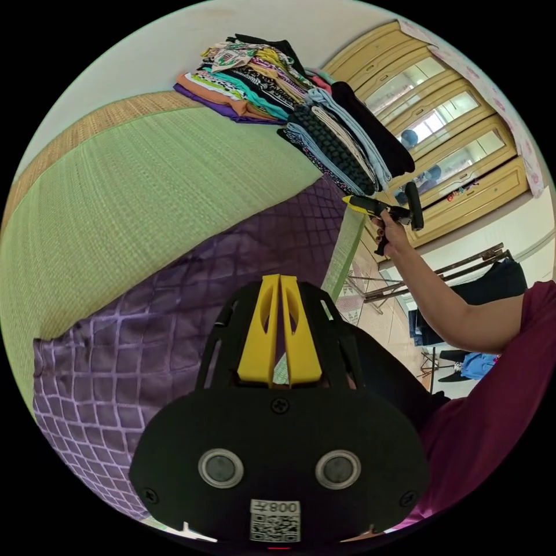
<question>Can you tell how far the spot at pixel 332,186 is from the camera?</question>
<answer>22.9in</answer>
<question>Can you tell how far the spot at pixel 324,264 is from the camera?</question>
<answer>16.3in</answer>
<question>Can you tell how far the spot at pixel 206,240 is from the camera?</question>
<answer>11.4in</answer>
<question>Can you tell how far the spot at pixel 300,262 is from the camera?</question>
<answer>14.5in</answer>
